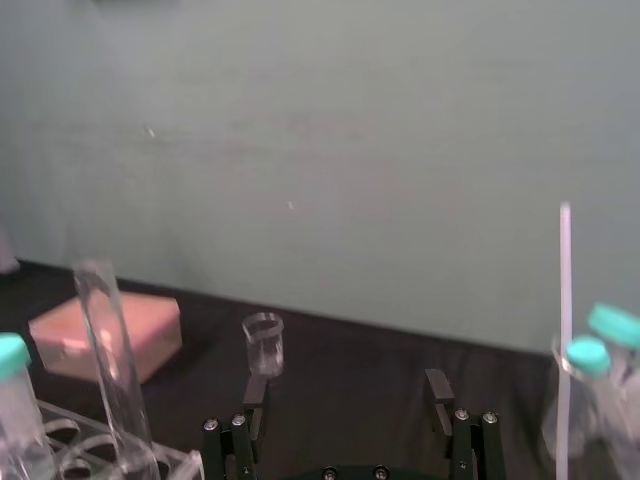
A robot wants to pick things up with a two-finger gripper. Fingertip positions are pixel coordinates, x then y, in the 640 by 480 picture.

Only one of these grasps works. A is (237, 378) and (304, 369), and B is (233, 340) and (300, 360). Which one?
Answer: B

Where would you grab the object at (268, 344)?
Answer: [[235, 353], [294, 346]]

